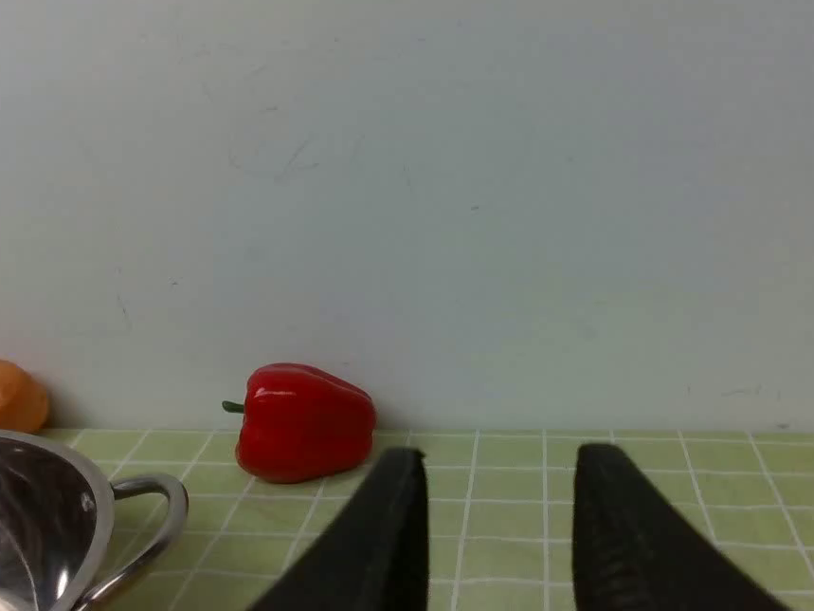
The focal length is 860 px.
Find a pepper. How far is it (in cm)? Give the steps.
Position in the image: (310, 415)
Endpoints: (240, 434), (372, 401)
Span in the image = √((372 - 240)² + (434 - 401)²) = 136 px
Physical span ≈ 8.8 cm
Depth = focal length × physical span / span in the image = 860 × 8.8 / 136 = 55.6 cm
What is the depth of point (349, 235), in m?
0.58
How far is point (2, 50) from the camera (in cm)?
55.4
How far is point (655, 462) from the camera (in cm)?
58.2
